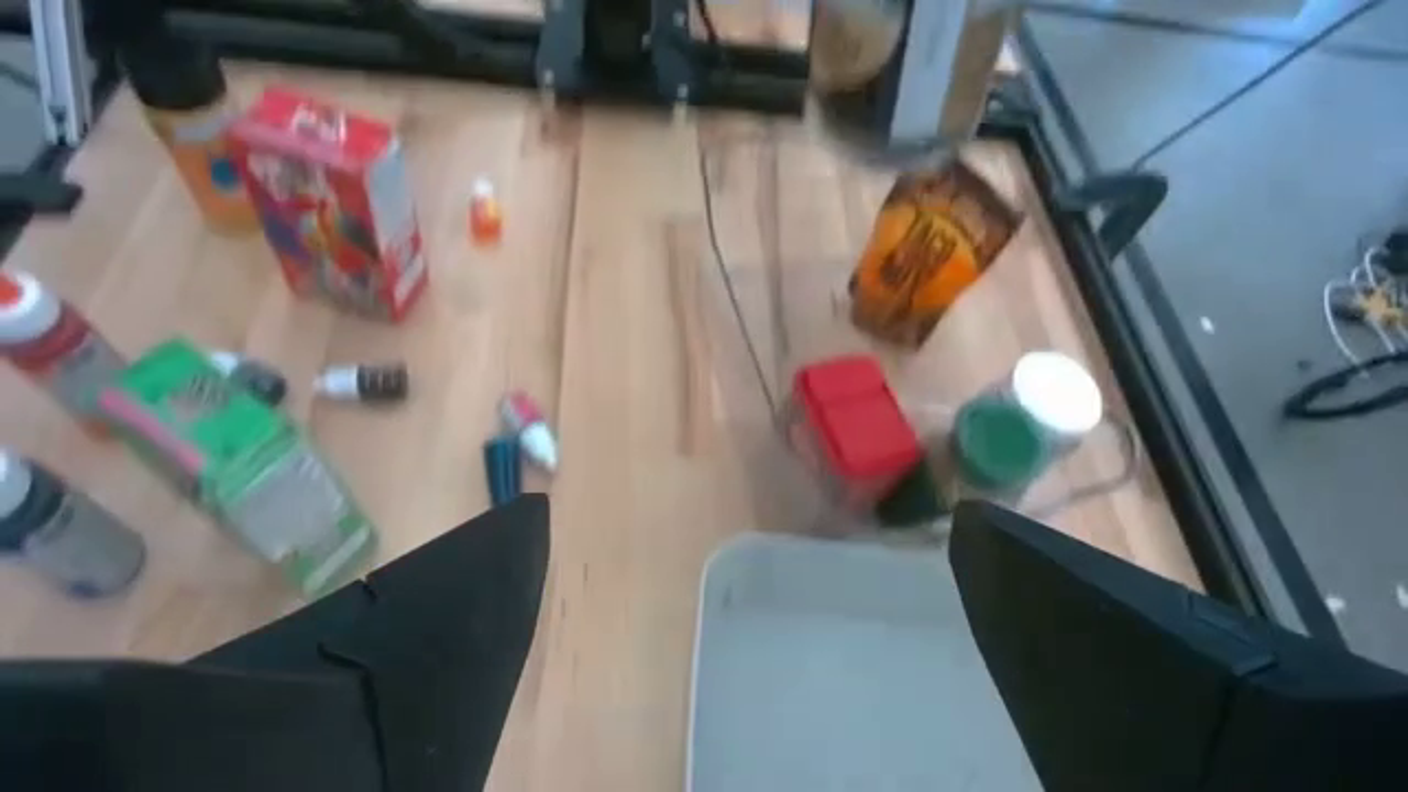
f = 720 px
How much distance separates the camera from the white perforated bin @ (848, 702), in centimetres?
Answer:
36 cm from the camera.
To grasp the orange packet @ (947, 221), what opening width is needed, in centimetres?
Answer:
I'd estimate 7 cm.
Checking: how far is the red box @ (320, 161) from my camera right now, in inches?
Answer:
Roughly 14 in.
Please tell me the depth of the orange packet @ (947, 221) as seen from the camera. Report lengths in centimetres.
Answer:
42 cm.
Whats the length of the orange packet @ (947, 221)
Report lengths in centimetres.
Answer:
Estimated 12 cm.
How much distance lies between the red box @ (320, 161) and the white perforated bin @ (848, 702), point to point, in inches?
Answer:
roughly 15 in
